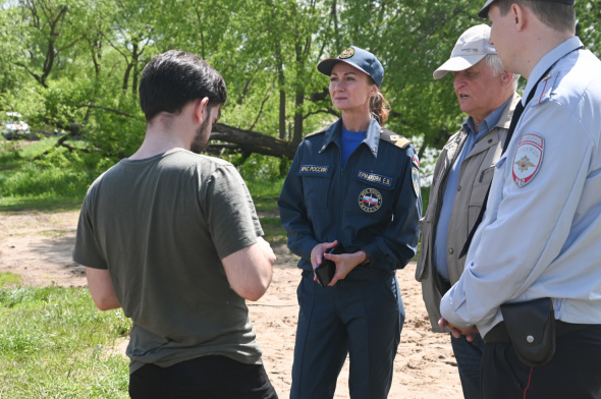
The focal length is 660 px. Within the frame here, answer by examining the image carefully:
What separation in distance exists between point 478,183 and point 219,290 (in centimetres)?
127

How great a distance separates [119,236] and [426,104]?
42.8 ft

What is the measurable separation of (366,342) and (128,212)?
138cm

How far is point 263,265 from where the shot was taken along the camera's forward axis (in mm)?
2060

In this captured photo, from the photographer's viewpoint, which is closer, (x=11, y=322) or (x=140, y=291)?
(x=140, y=291)

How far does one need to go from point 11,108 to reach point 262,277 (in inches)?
743

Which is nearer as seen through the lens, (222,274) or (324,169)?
(222,274)

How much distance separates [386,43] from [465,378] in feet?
35.1

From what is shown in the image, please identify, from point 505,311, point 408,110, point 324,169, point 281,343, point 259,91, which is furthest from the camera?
point 259,91

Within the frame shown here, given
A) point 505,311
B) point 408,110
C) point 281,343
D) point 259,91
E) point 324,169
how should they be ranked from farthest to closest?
1. point 259,91
2. point 408,110
3. point 281,343
4. point 324,169
5. point 505,311

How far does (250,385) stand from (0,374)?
3.62 meters

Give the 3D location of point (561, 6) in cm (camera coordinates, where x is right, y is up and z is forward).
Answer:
(78, 58, 193)

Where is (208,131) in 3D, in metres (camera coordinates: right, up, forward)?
(-0.32, 0.23, 2.26)

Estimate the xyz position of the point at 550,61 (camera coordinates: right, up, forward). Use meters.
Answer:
(0.74, 0.41, 1.90)

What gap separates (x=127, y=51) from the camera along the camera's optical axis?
28951 millimetres

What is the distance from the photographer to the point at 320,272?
2.99 meters

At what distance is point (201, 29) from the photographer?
17.3 metres

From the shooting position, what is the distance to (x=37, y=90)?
19003 mm

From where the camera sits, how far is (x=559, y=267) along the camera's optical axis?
180 cm

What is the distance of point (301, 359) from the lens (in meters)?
3.12

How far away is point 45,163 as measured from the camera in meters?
20.0

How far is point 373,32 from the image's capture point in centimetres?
1319

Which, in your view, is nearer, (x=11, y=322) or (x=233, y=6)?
(x=11, y=322)
